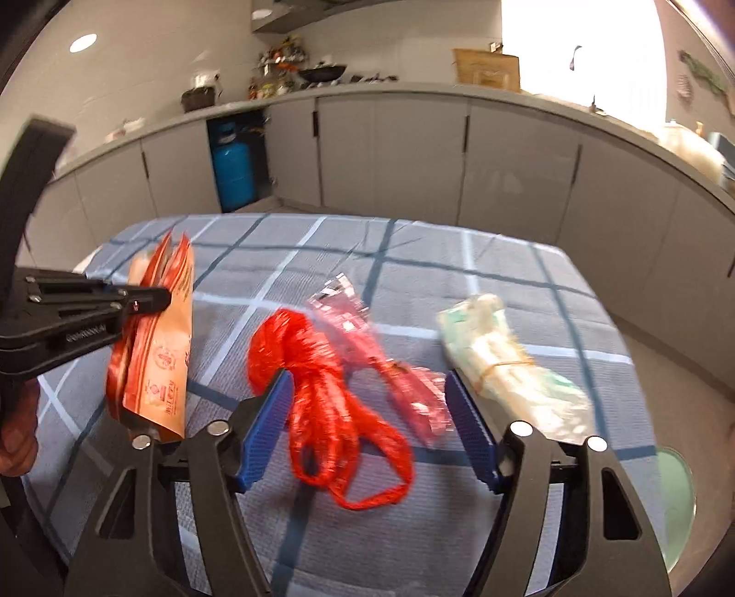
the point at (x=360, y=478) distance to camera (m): 0.145
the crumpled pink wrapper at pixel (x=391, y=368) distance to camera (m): 0.174
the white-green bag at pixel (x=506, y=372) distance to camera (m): 0.155
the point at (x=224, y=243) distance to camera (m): 0.374
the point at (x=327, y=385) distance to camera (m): 0.150
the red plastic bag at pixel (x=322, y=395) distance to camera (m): 0.146
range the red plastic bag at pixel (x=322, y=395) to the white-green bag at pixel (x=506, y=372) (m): 0.109
